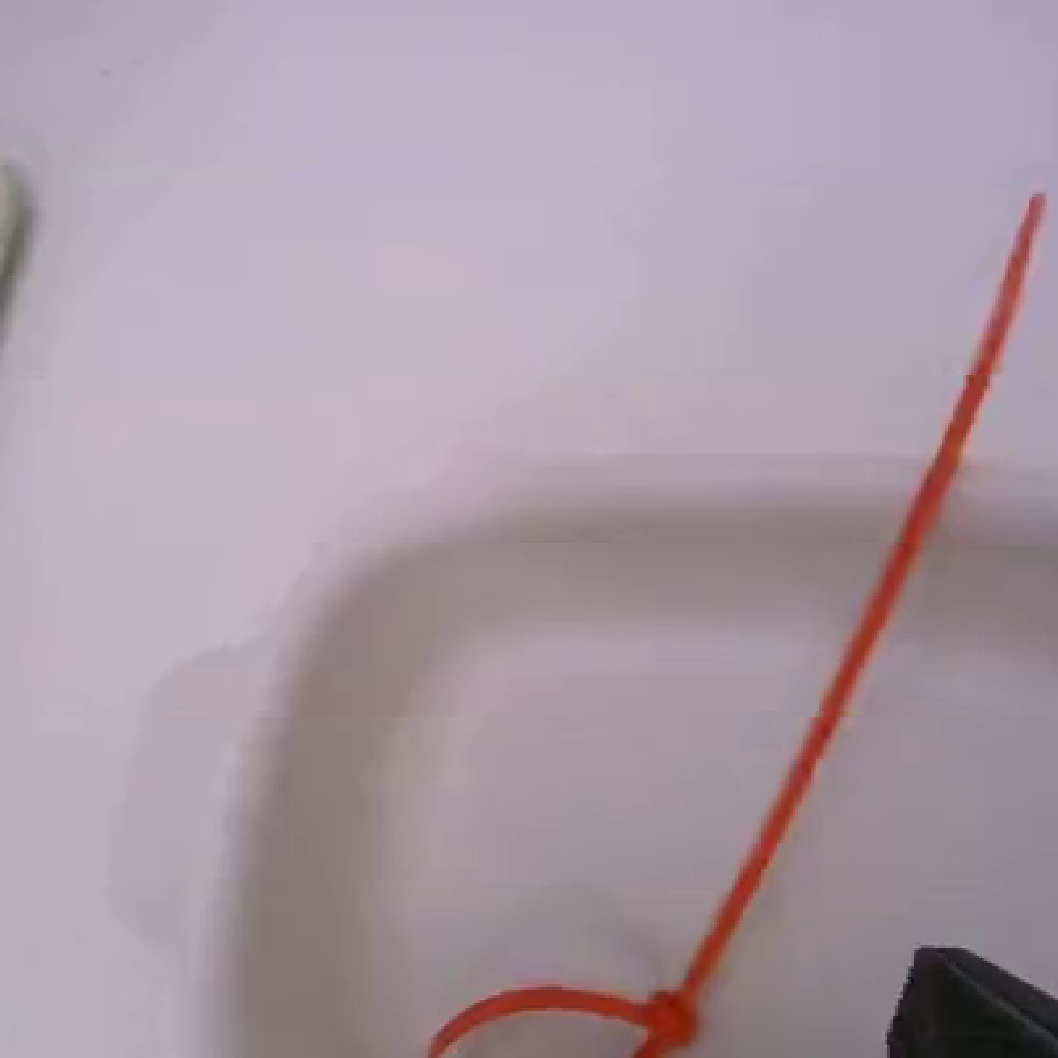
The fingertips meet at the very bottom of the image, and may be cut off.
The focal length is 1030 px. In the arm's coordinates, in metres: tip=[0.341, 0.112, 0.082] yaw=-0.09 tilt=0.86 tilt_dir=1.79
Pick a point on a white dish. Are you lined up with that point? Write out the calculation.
White dish: pixel (350, 657)
Where the gripper would land if it went straight down: (618, 1019)
Offset right in the image ~ -0.046 m
Offset up in the image ~ 0.071 m
Image right, in the arm's axes = (cos(yaw), sin(yaw)) = (cos(-0.09), sin(-0.09)) = (0.996, -0.090)
Image up, in the arm's axes = (-sin(yaw), cos(yaw)) = (0.090, 0.996)
Move = offset right * image right + offset up * image up = -0.046 * (0.996, -0.090) + 0.071 * (0.090, 0.996) = (-0.039, 0.075) m
Target = tip + move = (0.341, 0.112) + (-0.039, 0.075) = (0.302, 0.187) m
Length of the move = sqrt((-0.039)**2 + 0.075**2) = 0.085 m
Lined up (within 0.02 m)? 0.085 >= 0.02, so no
